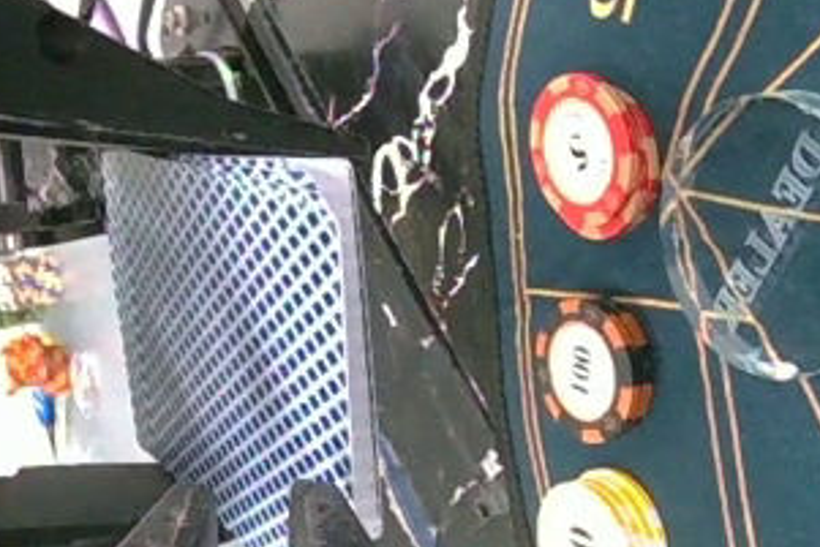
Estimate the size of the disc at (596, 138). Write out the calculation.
Real size ≈ 4.1 cm
Edge pixels: (596, 77), (596, 238)
Size in pixels = 238 − 77 = 161 px
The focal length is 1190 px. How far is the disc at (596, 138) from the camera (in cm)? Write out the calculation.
Distance from the camera = focal length × real size ÷ size in pixels = 1190 × 4.1 ÷ 161 = 30.3 cm
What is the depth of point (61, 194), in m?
0.471
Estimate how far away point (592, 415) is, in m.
0.323
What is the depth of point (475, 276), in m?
0.389
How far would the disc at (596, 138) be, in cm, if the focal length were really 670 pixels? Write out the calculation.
Distance from the camera = focal length × real size ÷ size in pixels = 670 × 4.1 ÷ 161 = 17.1 cm
